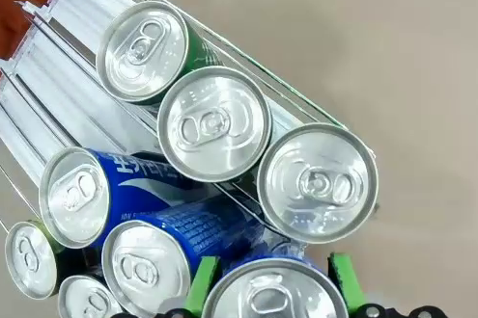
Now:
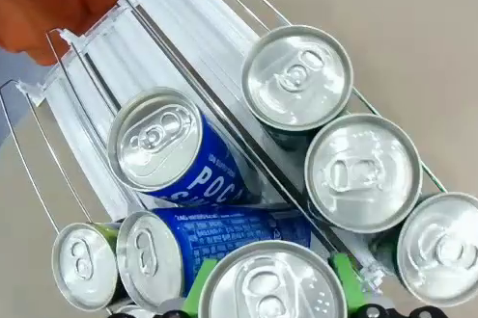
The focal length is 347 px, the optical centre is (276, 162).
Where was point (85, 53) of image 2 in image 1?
[15, 74]
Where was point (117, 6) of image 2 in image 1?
[33, 24]
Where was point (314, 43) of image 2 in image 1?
[154, 16]
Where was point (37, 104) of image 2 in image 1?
out of view
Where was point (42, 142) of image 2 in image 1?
out of view
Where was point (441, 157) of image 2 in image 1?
[356, 90]
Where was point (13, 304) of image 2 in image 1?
out of view
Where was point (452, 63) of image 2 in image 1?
out of view
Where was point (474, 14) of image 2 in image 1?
out of view
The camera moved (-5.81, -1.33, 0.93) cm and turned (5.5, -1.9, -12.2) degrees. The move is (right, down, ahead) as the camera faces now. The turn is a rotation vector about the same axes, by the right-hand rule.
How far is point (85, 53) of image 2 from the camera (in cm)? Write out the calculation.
Same point in image 1: (15, 74)
Lens distortion: too large to triangulate
Depth by eye ~ 32.4 cm
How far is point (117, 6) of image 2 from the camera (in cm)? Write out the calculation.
Same point in image 1: (33, 24)
Lens distortion: too large to triangulate
Depth by eye ~ 32.6 cm
